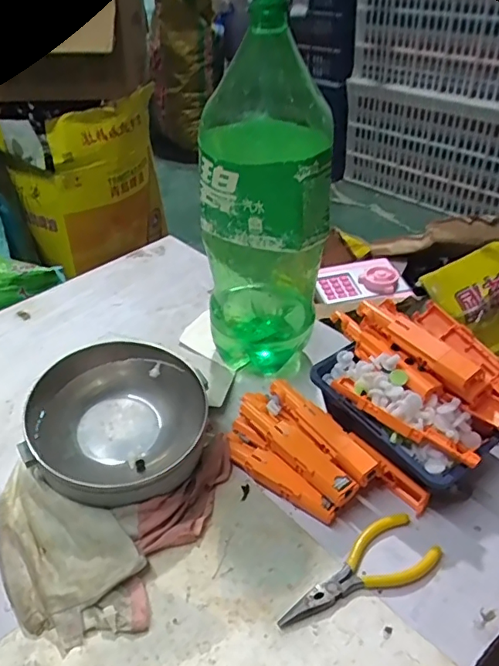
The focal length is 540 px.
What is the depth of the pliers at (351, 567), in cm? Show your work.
Opposite edges: (282, 616), (440, 561)
Real span across the view ≈ 12.0 cm
Span in the image = √((440 − 282)² + (616 − 561)²) = 167 px
Depth = focal length × real span ÷ span in the image = 540 × 12.0 ÷ 167 = 38.8 cm
